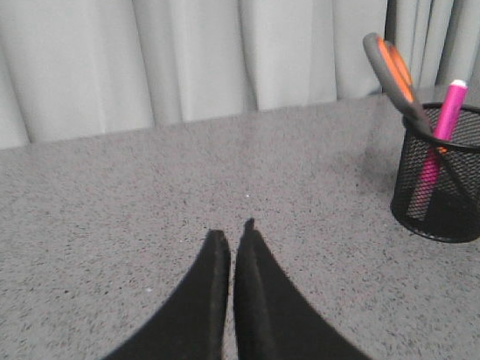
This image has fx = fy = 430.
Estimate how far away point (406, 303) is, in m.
0.321
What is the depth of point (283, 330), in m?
0.069
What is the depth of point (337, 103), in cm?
66.3
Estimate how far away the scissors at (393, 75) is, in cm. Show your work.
Physical size ≈ 9.1 cm
Endpoints: (372, 33), (421, 131)
Size in pixels = sqrt((421 - 372)^2 + (131 - 33)^2) = 110 px
Distance = focal length * physical size / size in pixels = 430 * 9.1 / 110 = 35.6 cm
